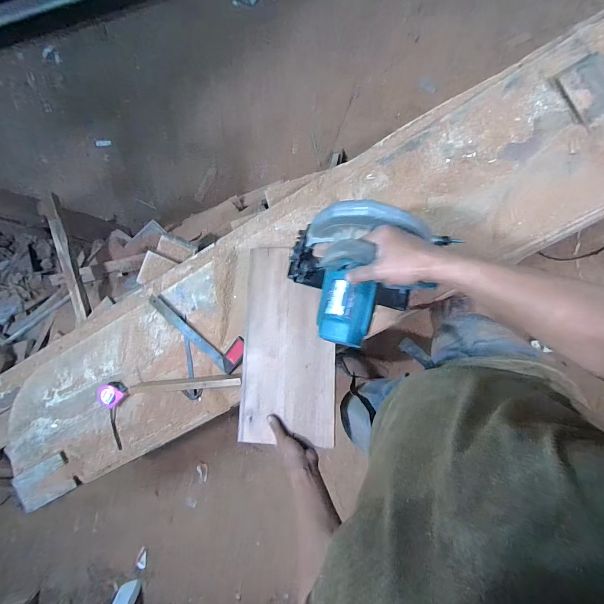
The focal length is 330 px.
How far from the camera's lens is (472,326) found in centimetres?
69.9

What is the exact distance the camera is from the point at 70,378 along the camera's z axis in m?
1.015

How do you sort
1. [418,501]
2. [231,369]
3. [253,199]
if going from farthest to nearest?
[253,199], [231,369], [418,501]

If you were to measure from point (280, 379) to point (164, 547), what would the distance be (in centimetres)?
158.4

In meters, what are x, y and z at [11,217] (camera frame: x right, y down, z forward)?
(-1.181, -0.344, 1.339)

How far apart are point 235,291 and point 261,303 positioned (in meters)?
0.122

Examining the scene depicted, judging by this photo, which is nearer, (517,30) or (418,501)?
(418,501)

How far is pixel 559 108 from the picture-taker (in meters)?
0.726

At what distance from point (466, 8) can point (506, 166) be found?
1.283 meters

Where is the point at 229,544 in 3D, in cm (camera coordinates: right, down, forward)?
(-36.7, 123.0, 167.4)

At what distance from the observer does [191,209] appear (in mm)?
1854

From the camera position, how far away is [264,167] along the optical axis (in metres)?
1.784

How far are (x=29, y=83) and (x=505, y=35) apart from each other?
261.4cm

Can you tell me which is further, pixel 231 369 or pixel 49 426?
pixel 49 426

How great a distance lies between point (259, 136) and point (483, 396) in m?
1.768

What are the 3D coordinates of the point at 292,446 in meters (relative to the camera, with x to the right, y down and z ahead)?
(-0.020, 0.304, 0.692)

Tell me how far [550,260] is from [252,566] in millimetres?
1997

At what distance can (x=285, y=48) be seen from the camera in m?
1.764

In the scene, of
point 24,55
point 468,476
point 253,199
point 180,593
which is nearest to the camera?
point 468,476

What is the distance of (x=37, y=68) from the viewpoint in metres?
1.953

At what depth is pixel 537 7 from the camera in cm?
170.1

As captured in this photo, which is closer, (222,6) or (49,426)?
(49,426)

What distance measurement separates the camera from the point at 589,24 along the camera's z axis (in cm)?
73.7
